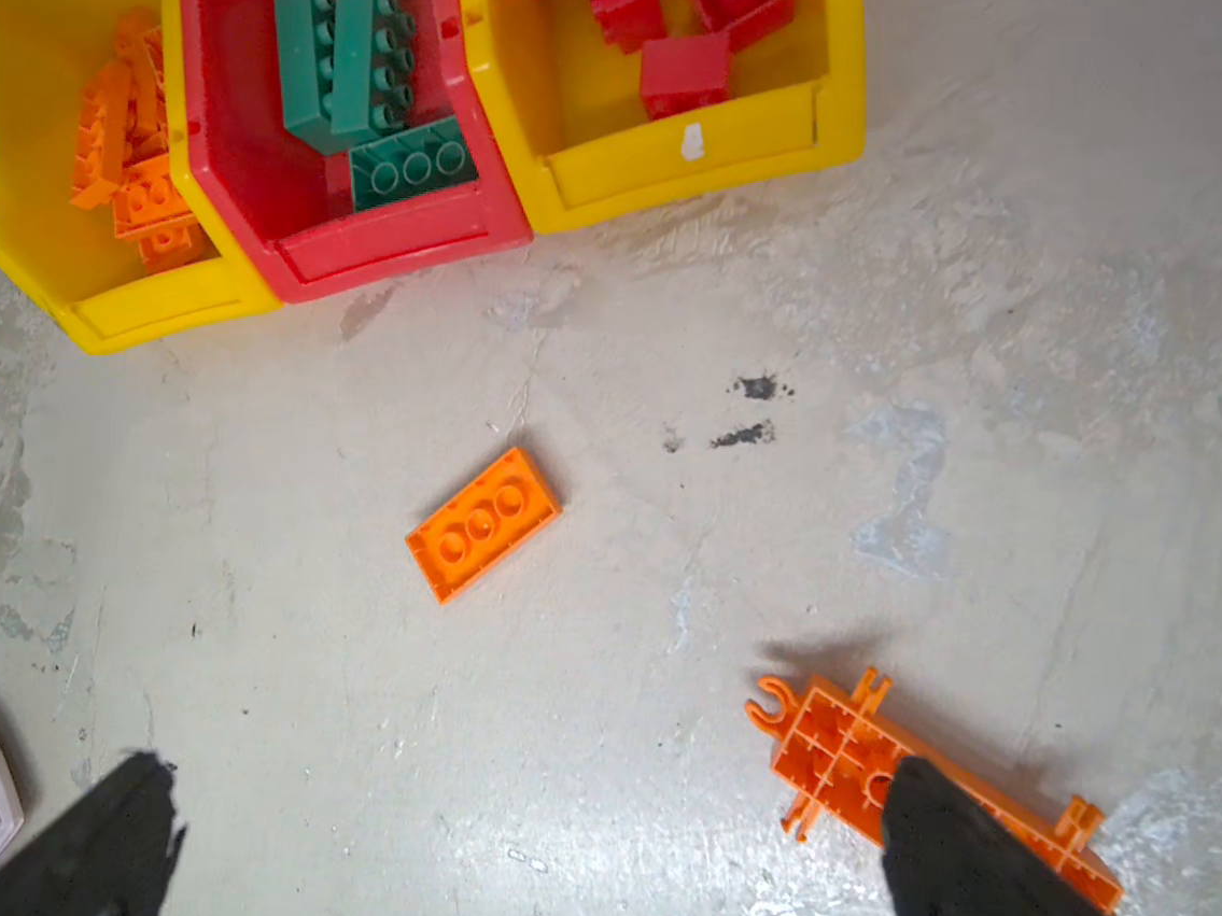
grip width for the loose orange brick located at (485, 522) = 3.2 cm
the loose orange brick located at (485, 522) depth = 30.7 cm
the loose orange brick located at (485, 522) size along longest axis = 6.5 cm
